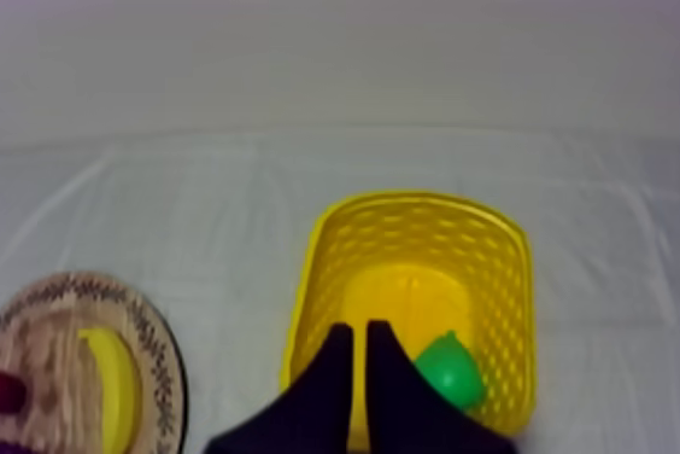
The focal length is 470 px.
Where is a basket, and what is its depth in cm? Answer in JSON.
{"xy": [420, 257], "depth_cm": 45.5}
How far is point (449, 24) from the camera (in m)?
0.457
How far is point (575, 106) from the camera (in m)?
0.539
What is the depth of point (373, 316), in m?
0.439
